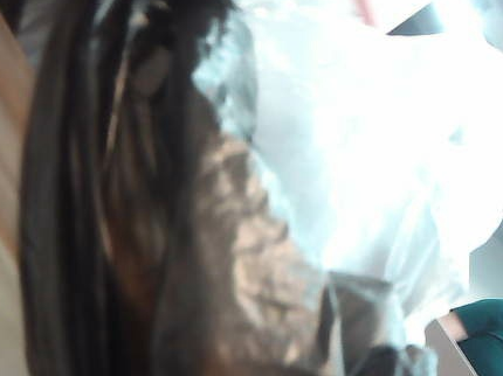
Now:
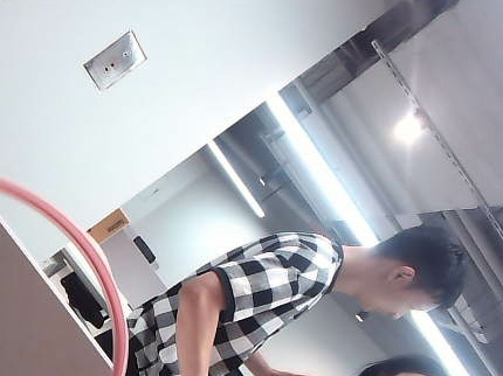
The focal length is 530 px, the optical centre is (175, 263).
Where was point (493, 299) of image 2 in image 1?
out of view
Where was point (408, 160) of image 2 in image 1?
out of view
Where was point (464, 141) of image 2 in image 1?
out of view
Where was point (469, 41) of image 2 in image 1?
out of view
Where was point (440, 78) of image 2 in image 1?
out of view
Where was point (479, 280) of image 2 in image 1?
out of view
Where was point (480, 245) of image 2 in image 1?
out of view
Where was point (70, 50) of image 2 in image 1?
out of view
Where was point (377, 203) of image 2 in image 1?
out of view
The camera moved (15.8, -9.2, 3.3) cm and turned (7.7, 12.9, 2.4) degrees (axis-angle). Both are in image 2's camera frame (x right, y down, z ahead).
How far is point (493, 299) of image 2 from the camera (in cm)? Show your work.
In image 1: out of view, so can't triangulate
Estimated depth ≈ 446.8 cm
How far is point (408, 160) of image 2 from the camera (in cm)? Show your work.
In image 1: out of view, so can't triangulate
Estimated depth ≈ 348.3 cm
